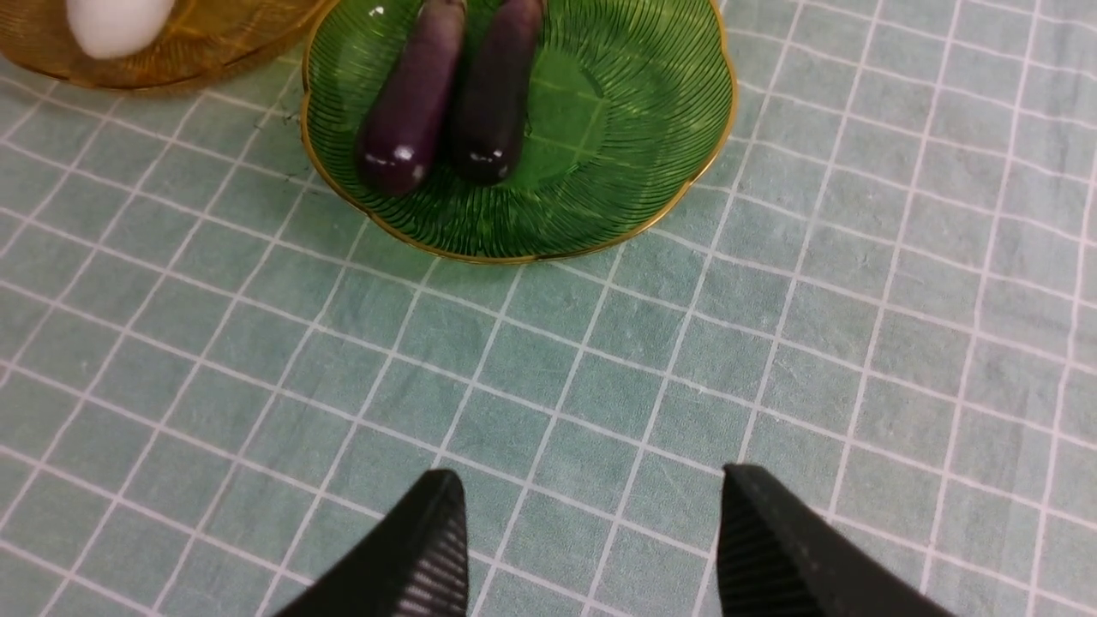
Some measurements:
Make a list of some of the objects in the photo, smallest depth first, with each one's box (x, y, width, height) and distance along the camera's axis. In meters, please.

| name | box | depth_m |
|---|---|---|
| purple eggplant | [354, 0, 113, 196] | 0.427 |
| purple eggplant | [449, 0, 99, 186] | 0.431 |
| green glass bowl | [301, 0, 437, 263] | 0.485 |
| amber glass bowl | [0, 0, 325, 94] | 0.511 |

